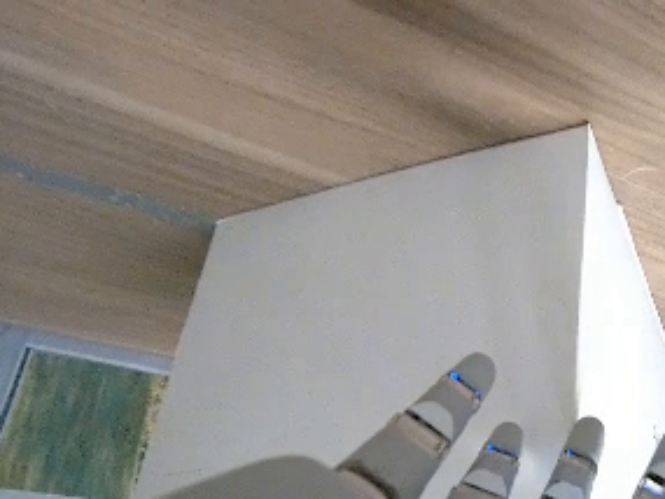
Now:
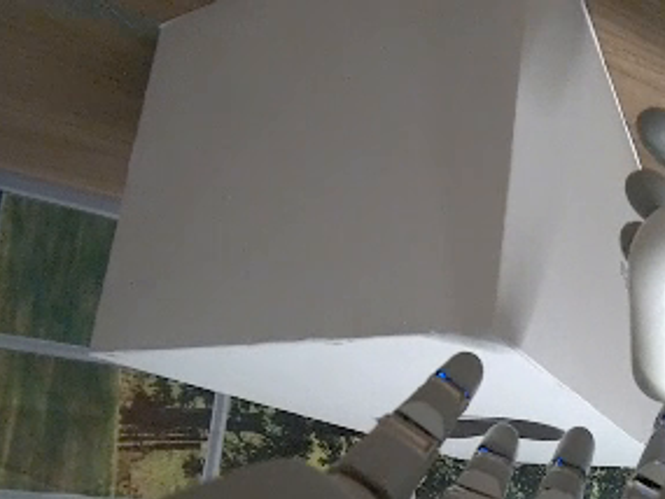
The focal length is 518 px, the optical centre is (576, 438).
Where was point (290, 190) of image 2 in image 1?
[346, 391]
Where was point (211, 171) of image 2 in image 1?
[263, 365]
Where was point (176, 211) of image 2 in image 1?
[224, 402]
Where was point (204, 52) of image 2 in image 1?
[261, 250]
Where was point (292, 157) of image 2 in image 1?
[349, 359]
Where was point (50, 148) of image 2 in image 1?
[86, 312]
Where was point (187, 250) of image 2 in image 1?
[234, 444]
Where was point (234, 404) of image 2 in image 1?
out of view
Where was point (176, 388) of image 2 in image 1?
out of view
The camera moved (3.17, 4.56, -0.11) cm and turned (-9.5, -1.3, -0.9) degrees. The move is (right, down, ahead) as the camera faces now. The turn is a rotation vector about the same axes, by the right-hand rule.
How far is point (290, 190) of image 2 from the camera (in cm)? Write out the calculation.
In image 1: (346, 391)
Lens distortion: small, but non-square pixels can throw off triangulation
Estimated depth ~ 24.6 cm
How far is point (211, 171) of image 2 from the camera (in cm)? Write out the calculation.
In image 1: (263, 365)
Lens distortion: small, but non-square pixels can throw off triangulation
Estimated depth ~ 27.0 cm
